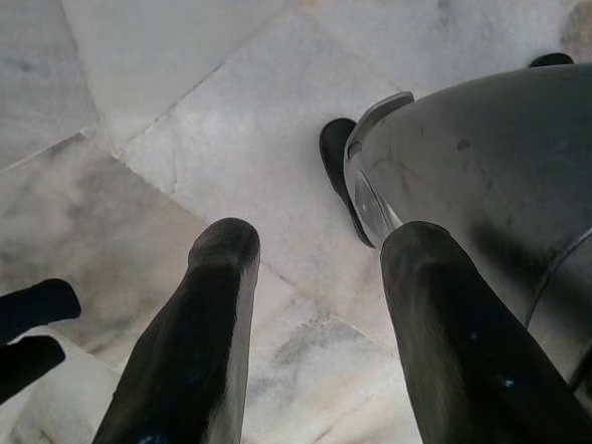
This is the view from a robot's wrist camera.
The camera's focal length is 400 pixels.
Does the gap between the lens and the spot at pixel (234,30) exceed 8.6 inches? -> Yes.
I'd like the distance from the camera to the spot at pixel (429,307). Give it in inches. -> 2.8 inches, roughly.
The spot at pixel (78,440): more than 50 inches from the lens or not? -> No.
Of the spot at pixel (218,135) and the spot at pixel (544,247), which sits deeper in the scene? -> The spot at pixel (218,135).
